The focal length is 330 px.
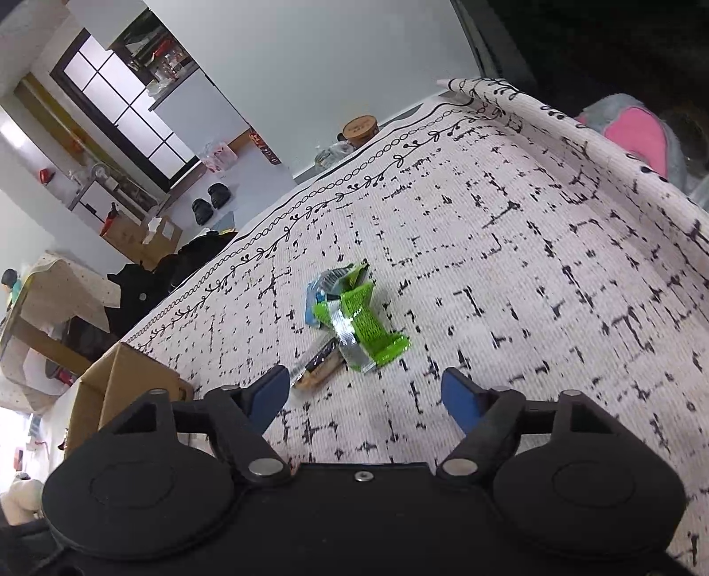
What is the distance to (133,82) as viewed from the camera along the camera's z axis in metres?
1.868

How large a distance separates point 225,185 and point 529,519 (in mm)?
2018

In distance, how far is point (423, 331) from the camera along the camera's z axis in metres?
0.199

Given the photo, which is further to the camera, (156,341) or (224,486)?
(156,341)

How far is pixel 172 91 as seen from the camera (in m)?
1.722

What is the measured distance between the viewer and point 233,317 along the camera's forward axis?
32.6cm

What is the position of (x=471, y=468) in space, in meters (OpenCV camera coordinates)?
(0.021, 0.034, 0.056)

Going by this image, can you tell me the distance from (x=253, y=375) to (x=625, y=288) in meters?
0.279

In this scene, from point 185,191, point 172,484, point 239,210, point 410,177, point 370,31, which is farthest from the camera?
point 185,191

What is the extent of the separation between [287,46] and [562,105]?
1106 millimetres

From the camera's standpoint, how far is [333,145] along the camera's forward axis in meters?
1.125

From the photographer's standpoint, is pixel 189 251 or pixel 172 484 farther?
pixel 189 251

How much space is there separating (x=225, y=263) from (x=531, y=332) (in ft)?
1.133

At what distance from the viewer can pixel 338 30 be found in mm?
892

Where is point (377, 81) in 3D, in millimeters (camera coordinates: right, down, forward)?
(51, -797, 1073)

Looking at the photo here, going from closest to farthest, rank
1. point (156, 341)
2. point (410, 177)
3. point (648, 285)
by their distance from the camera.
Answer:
1. point (648, 285)
2. point (410, 177)
3. point (156, 341)

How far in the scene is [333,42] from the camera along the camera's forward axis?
927mm

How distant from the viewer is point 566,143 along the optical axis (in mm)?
173

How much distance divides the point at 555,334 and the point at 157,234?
2017 millimetres

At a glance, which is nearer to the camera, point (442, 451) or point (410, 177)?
point (442, 451)

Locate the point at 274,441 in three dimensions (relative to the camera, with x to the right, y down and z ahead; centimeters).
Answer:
(-6.5, 10.8, 21.7)

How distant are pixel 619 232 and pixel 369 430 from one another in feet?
0.652

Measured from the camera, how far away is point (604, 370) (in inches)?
5.07
